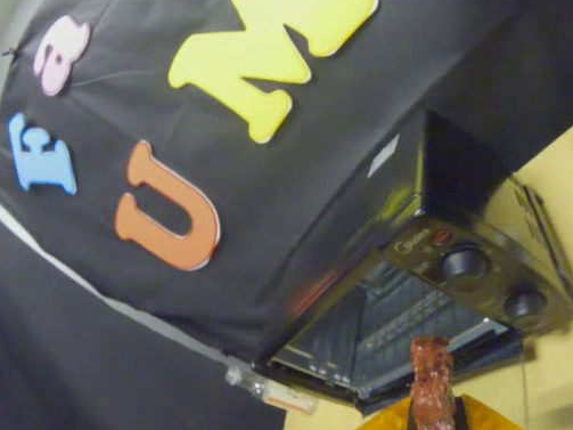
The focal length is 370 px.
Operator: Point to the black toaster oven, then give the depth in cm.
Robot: (428, 280), 24 cm
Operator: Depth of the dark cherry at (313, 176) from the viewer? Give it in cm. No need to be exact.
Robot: Dark cherry not visible.
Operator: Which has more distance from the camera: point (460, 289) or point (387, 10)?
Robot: Point (387, 10).
